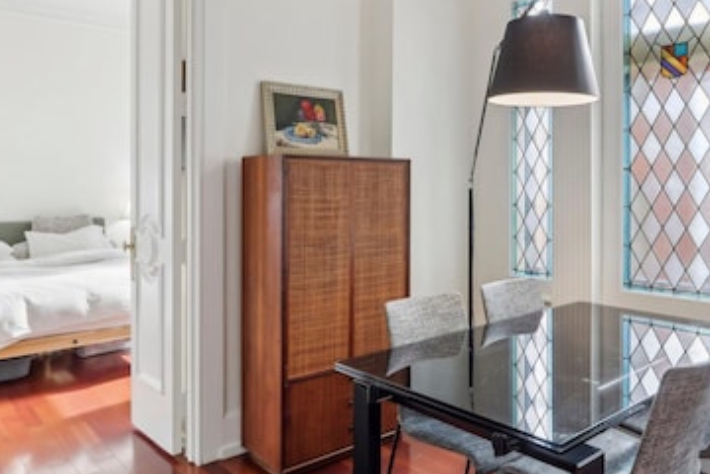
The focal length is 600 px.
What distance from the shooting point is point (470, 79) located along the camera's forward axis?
3721 millimetres

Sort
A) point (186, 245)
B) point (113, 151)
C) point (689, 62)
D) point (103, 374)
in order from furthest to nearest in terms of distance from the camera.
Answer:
point (113, 151) > point (103, 374) > point (186, 245) > point (689, 62)

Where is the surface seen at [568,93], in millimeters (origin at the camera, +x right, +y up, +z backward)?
(774, 516, -2055)

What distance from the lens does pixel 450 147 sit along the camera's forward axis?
3.69 m

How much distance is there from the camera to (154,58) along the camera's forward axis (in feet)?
10.5

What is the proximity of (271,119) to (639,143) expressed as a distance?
187 cm

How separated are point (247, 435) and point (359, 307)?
32.6 inches

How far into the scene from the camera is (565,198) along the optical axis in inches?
121

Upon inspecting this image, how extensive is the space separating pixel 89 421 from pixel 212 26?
2.29 metres

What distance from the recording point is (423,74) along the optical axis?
350cm

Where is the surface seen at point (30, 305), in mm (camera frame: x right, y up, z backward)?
(-2083, -425, -4198)

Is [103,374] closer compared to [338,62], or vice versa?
[338,62]

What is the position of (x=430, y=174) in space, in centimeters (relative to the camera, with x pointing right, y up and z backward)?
(47, 38, -361)

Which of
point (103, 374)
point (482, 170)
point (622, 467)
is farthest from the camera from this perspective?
point (103, 374)

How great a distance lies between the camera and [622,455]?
1.92 metres

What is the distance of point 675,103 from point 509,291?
119cm

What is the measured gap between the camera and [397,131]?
134 inches

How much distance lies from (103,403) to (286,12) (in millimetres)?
2579

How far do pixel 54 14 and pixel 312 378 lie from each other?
5.14 metres

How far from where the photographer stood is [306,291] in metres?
2.88

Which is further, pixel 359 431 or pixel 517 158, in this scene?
pixel 517 158

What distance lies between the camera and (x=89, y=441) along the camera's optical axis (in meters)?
3.35
